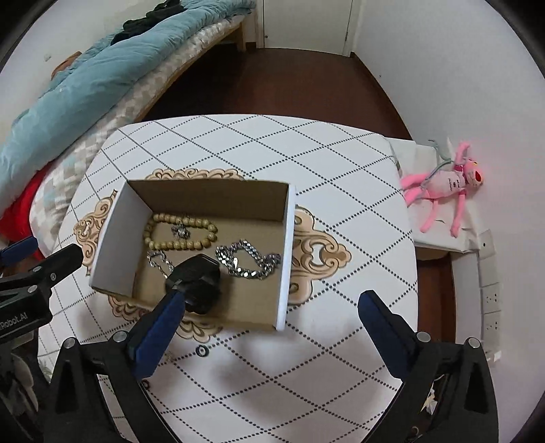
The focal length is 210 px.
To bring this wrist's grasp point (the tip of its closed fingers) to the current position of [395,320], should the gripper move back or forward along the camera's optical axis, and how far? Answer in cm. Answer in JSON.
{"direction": "back", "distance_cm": 5.5}

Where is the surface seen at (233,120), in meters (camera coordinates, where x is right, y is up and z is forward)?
(-0.062, 0.186, 0.312)

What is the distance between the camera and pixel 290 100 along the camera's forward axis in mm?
1036

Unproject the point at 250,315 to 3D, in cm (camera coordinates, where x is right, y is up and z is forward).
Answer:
(-2.0, -8.3, 19.7)

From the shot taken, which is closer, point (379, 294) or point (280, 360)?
point (280, 360)

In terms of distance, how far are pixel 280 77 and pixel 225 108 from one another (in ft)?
1.715

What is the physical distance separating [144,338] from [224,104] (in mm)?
1246

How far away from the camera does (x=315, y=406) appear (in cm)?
15.7

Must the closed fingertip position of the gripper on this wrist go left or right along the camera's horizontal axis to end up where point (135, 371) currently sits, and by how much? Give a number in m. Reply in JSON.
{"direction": "left", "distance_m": 0.051}

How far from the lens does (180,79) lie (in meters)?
1.197

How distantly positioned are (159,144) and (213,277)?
0.258m

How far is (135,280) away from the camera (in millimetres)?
206

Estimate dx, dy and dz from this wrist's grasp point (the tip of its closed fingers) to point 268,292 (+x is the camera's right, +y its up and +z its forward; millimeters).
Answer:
(-4, -24, 76)

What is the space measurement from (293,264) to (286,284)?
3.10 inches

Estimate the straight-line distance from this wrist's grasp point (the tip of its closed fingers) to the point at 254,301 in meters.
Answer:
0.082

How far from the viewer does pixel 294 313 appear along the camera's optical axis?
0.199 metres

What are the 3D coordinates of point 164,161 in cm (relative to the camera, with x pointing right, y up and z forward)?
(-16.3, 10.7, 27.8)

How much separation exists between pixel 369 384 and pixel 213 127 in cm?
41.5

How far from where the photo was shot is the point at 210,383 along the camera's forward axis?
0.167 metres

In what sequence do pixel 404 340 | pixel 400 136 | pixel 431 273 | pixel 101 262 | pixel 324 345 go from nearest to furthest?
1. pixel 404 340
2. pixel 101 262
3. pixel 324 345
4. pixel 431 273
5. pixel 400 136

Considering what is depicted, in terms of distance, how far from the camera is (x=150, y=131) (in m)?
0.311

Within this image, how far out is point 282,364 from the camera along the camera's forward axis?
0.178 metres

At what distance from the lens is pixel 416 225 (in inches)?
19.84

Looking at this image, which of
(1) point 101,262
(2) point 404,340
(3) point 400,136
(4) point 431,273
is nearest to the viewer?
(2) point 404,340

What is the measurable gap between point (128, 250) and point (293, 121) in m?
0.304

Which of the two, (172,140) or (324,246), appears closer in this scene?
(324,246)

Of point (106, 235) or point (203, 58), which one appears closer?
point (106, 235)
